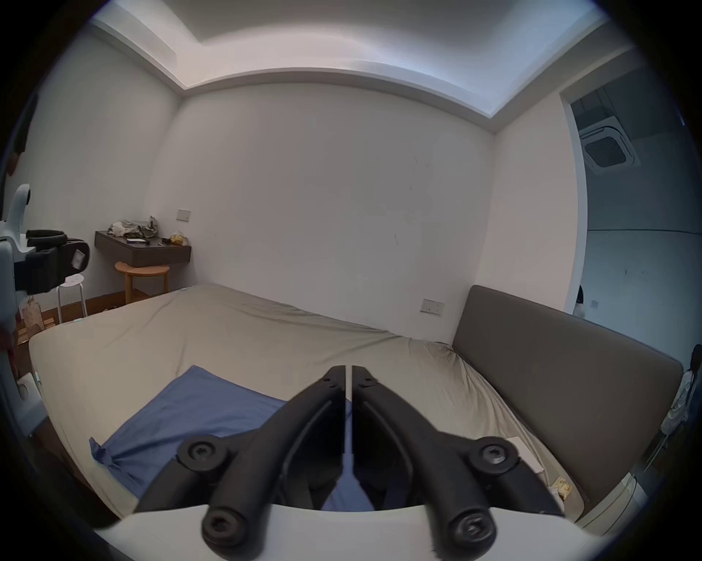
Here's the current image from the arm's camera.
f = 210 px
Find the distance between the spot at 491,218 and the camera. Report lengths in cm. 130.3 centimetres.
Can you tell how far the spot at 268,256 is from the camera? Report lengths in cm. 141.6 centimetres.
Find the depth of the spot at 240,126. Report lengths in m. 1.271 metres.
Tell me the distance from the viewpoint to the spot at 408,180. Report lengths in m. 1.327 metres.
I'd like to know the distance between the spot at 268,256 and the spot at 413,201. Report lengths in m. 1.104 metres.
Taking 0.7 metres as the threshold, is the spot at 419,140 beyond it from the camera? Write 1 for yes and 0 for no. 1
